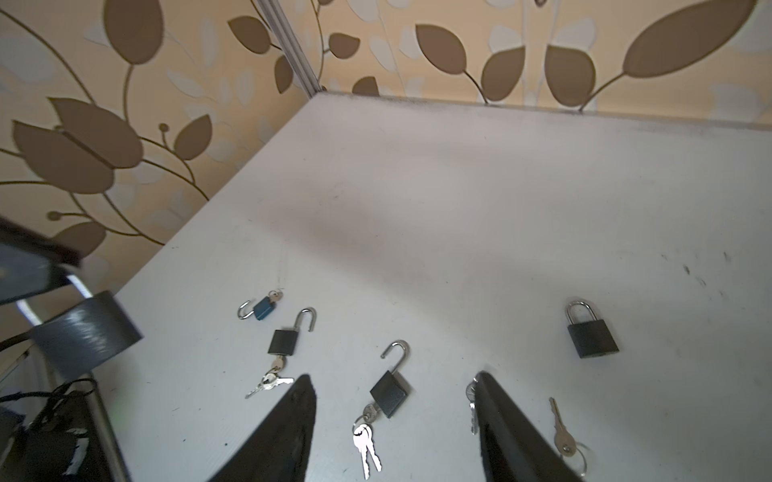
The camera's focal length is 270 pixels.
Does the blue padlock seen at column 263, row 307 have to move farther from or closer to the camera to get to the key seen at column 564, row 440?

Closer.

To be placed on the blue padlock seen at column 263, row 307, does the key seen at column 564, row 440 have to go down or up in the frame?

Up.

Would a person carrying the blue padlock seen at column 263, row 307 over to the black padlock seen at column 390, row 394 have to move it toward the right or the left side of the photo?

Right.

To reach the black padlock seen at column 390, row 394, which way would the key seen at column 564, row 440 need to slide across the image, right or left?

Left.

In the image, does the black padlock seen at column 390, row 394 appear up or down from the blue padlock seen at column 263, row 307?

Down.

